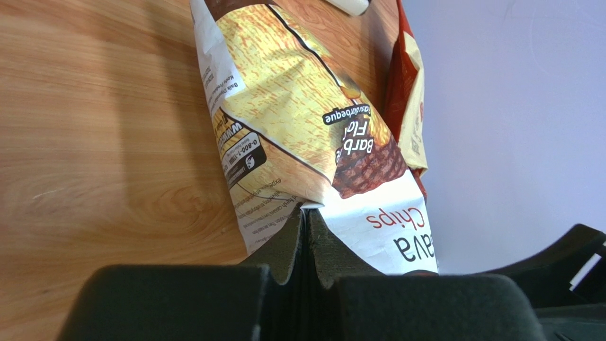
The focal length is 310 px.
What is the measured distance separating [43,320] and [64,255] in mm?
27

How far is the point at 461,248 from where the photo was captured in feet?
2.244

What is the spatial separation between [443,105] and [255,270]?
72.0cm

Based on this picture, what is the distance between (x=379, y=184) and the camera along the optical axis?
0.519 ft

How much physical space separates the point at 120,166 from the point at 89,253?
4.5 cm

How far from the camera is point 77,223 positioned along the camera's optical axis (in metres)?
0.143

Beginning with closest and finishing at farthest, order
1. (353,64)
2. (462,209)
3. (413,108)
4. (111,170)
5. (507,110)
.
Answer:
(111,170)
(413,108)
(353,64)
(507,110)
(462,209)

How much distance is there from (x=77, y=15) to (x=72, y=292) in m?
0.135

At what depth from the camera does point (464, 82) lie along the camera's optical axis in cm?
64.4

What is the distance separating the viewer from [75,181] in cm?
14.4

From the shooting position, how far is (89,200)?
0.485 ft

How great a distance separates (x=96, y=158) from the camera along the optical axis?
0.152 meters

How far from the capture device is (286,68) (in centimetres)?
15.6

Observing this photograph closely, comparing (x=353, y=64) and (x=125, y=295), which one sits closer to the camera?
(x=125, y=295)

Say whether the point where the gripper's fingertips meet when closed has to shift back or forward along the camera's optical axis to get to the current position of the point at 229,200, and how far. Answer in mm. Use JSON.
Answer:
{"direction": "forward", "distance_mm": 72}

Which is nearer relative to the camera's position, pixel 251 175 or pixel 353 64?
pixel 251 175

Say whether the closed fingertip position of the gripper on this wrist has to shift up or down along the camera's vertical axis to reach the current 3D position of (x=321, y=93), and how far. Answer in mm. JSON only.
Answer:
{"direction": "up", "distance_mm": 59}

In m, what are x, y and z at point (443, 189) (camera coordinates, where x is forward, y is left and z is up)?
(0.687, -0.306, -0.035)

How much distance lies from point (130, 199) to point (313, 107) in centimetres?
10.9

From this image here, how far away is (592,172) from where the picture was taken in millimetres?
553

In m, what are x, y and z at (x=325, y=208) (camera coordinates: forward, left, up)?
(0.144, -0.008, -0.016)

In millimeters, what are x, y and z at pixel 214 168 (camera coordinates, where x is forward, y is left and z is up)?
(212, 64, 4)

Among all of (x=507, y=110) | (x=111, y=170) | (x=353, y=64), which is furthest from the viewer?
(x=507, y=110)

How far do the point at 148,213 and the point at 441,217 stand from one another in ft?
2.170

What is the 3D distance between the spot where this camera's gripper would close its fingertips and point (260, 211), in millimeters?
25

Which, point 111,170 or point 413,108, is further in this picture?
point 413,108

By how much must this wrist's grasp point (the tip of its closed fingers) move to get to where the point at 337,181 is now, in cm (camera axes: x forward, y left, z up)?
(0.0, -1.5, 1.5)
